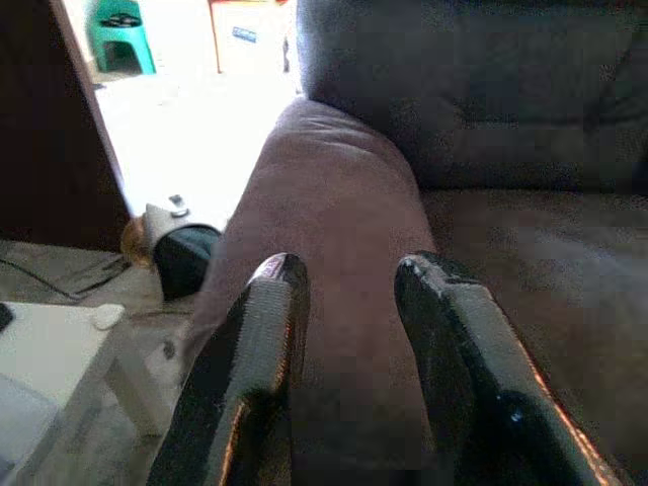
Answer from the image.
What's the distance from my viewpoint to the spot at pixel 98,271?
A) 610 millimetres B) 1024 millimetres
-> B
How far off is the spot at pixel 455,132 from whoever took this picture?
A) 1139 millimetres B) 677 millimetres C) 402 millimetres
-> B
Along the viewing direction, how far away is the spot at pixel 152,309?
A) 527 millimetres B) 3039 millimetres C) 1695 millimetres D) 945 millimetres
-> D
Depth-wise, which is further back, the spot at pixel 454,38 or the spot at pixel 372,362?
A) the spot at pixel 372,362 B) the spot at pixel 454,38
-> B
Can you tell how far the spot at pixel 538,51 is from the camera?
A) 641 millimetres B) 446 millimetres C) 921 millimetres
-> A
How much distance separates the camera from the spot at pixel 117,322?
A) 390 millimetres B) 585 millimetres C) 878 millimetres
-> B
